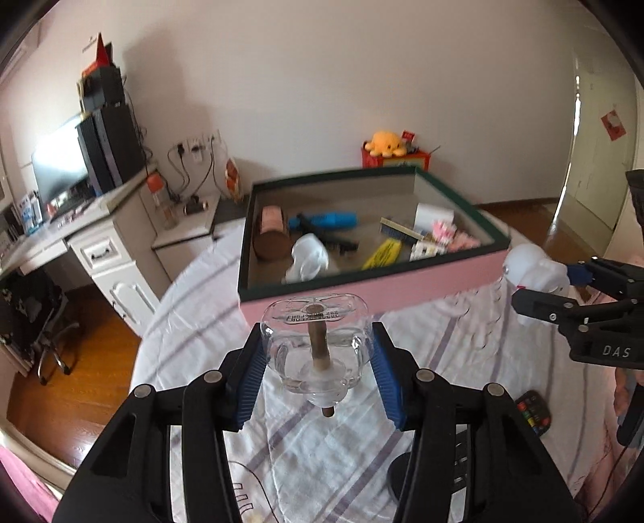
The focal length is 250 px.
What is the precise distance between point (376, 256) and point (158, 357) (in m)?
0.255

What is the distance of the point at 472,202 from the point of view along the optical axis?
1.648 metres

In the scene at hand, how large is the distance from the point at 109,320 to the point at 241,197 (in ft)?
3.814

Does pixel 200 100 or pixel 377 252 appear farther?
pixel 200 100

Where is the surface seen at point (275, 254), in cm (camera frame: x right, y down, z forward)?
(-4.8, -1.3, 29.3)

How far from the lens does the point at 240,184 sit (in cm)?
117.5

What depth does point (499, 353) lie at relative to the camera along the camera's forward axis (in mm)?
171

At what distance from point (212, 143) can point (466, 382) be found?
130.9cm

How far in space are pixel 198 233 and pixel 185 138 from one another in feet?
1.750

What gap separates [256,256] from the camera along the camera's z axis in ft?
0.946

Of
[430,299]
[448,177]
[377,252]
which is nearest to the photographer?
[430,299]

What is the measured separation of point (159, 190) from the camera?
877mm

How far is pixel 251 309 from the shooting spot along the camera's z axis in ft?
0.651

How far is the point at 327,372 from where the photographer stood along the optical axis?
97 mm

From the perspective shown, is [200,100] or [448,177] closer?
[200,100]

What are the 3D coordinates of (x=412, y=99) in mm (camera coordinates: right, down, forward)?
(547, -939, 1098)

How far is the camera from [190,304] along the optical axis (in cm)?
25.4
